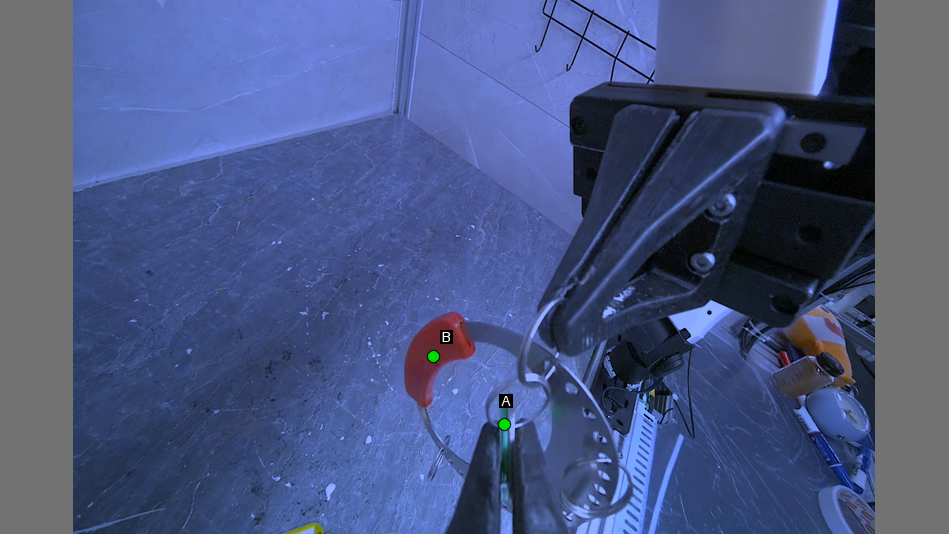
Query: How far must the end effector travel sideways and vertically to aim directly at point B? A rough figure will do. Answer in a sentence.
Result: Lining up the fingers on point B means moving them 1 in left and 0 in up.
